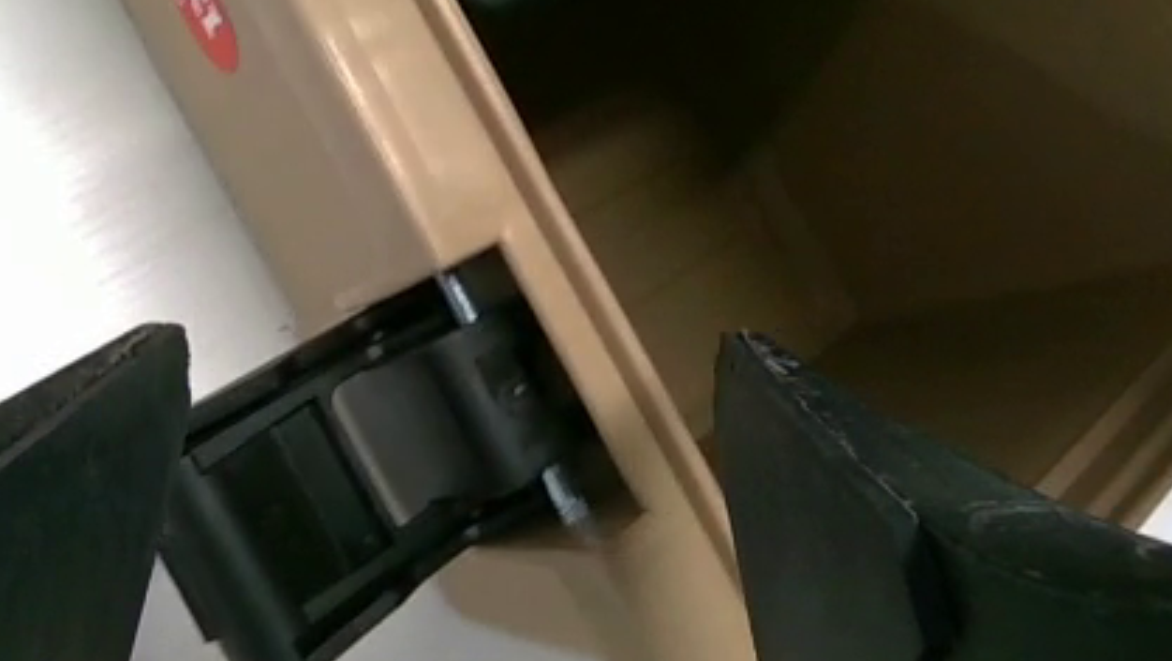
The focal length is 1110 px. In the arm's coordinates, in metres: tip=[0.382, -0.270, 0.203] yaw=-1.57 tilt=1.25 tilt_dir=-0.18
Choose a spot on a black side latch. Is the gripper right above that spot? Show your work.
Black side latch: at (408, 437)
Spot straight below the gripper: (347, 397)
Offset right in the image: about 0.010 m
Offset up in the image: about -0.006 m
Image right, in the arm's axes = (cos(yaw), sin(yaw)) = (cos(-1.57), sin(-1.57)) = (0.001, -1.000)
Image up, in the arm's axes = (-sin(yaw), cos(yaw)) = (1.000, 0.001)
Move = offset right * image right + offset up * image up = 0.010 * (0.001, -1.000) + (-0.006) * (1.000, 0.001) = (-0.006, -0.010) m
New position = tip + move = (0.382, -0.270) + (-0.006, -0.010) = (0.376, -0.280) m
Distance to move = sqrt((-0.006)^2 + (-0.010)^2) = 0.012 m
Lined up (within 0.02 m)? 0.012 < 0.02, so yes
